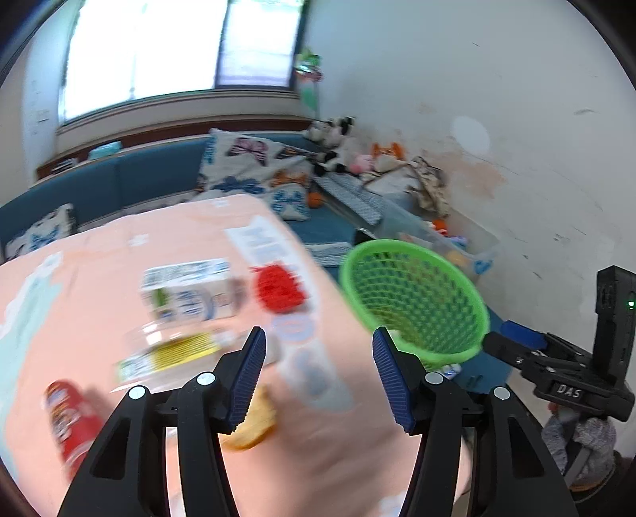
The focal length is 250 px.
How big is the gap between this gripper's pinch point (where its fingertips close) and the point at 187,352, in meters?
0.13

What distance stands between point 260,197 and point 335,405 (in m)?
1.04

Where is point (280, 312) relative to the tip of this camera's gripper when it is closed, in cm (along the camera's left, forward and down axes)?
(4.8, 18.3, 2.0)

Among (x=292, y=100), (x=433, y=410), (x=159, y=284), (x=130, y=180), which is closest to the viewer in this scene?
(x=433, y=410)

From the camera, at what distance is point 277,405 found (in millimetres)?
215

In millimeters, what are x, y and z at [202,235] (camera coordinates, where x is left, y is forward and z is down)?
(218, 427, -68)

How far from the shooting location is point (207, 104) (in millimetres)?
1401

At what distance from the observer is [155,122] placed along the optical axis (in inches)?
49.64

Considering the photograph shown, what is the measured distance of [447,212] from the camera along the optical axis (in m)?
0.89

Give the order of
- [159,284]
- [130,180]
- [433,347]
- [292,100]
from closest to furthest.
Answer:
[159,284] < [433,347] < [130,180] < [292,100]

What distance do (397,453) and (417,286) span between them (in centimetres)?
37.3

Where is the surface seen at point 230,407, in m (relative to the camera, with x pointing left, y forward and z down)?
(0.029, 0.068, 0.045)

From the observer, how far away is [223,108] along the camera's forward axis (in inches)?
58.54

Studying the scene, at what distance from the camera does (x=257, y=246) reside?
0.42 m

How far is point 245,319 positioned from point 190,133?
1.41m

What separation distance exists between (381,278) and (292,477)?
41.0cm

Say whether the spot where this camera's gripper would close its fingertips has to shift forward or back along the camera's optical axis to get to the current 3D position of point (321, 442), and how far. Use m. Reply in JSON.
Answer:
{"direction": "forward", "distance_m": 0.059}

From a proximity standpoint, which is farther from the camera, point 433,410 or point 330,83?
point 330,83

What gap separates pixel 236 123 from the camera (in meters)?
1.29

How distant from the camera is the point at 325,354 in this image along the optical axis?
27.3 centimetres

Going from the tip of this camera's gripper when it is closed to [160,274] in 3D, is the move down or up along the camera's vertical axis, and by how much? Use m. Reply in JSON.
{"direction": "up", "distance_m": 0.031}

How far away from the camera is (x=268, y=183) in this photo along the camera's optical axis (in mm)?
1144

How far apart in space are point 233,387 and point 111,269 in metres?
0.41

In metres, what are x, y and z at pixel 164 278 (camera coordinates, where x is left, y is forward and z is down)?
(0.172, 0.237, 0.009)

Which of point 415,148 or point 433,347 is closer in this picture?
point 433,347

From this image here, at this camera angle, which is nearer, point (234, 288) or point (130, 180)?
point (234, 288)

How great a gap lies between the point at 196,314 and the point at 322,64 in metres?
1.90
